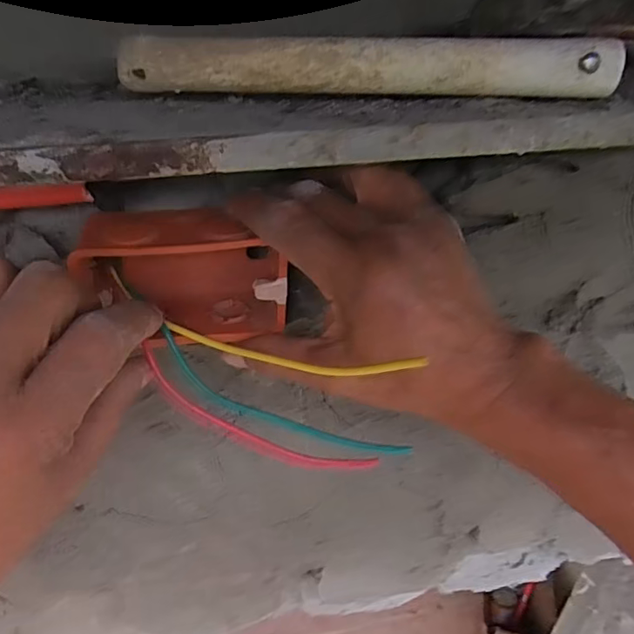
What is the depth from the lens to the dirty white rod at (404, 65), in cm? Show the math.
Edges: (117, 65), (623, 68)
Actual size across the line of sight ≈ 23.5 cm
Size in the image = √((623 - 117)² + (68 - 65)²) = 506 px
Focal length ≈ 540 px
Depth = focal length × actual size / size in the image = 540 × 23.5 / 506 = 25.1 cm
